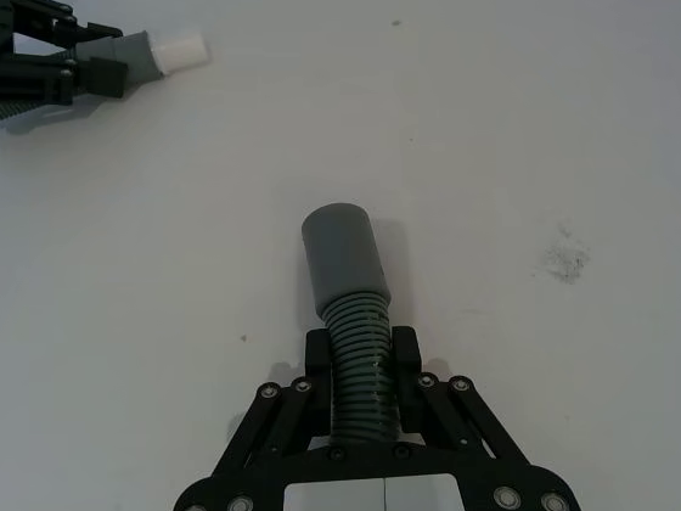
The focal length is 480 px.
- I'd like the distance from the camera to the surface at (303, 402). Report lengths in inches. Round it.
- 6 inches
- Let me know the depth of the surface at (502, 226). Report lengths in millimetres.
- 194 millimetres
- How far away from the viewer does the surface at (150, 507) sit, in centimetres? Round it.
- 16 centimetres
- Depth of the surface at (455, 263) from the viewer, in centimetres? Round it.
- 19 centimetres
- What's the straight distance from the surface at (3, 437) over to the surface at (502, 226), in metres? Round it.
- 0.21 metres
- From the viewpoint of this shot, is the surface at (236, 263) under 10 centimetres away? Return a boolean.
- False
